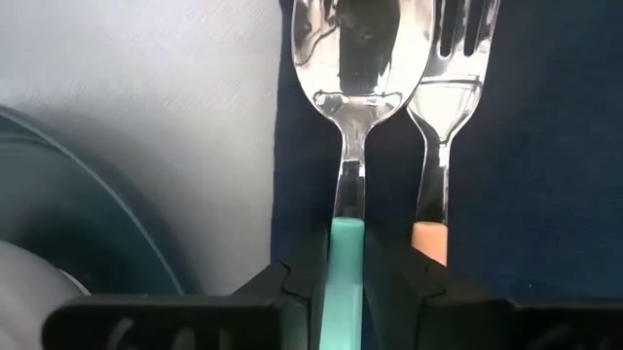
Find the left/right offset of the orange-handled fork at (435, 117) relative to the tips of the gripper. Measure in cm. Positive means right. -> 2.5
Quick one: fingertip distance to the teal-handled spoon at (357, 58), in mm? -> 55
